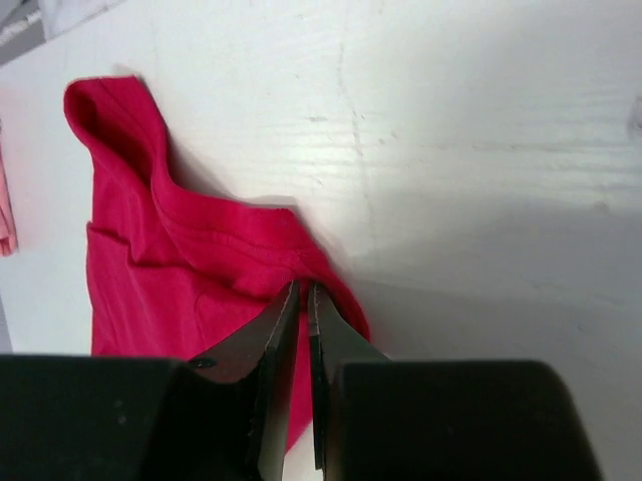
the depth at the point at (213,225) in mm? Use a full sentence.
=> The camera sees the point at (213,225) at a depth of 175 mm.
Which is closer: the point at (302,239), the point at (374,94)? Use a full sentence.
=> Of the point at (302,239) and the point at (374,94), the camera is closer to the point at (374,94).
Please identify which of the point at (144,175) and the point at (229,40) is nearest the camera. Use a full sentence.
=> Of the point at (144,175) and the point at (229,40), the lower depth value goes to the point at (229,40).
